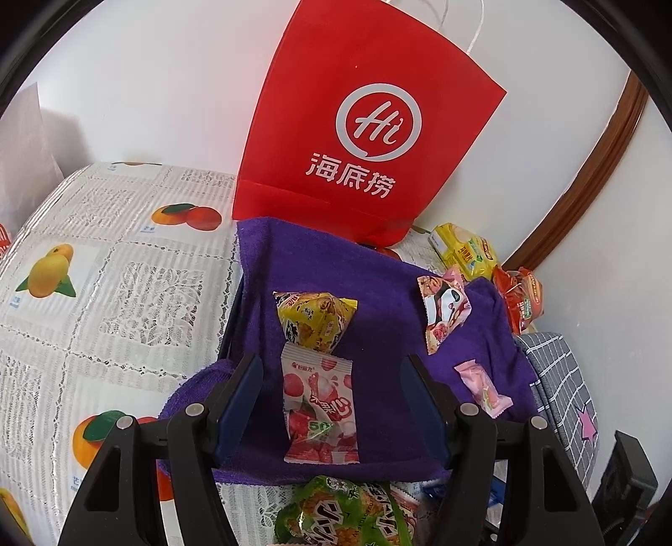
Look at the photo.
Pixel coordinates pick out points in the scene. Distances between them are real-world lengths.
What distance is there between the point at (409, 115) and the point at (504, 141)?
Answer: 285 mm.
What distance is there between the point at (143, 303) and the point at (140, 159)?
Answer: 269 mm.
What distance is there between the point at (213, 347) and the point at (388, 429)?
Answer: 143 mm.
What's the camera depth reading for the point at (388, 429)?
Answer: 173 mm.
how much further back is the point at (504, 141) compared to the point at (140, 159)
Answer: 58 mm.
I'd like the distance from the camera to the point at (143, 303).
Answer: 161 mm.
How far is the point at (213, 347) from me, looking through this camera?
Answer: 168 mm.
Would the point at (409, 115) be farther from the viewpoint than the point at (337, 500)?
Answer: Yes.
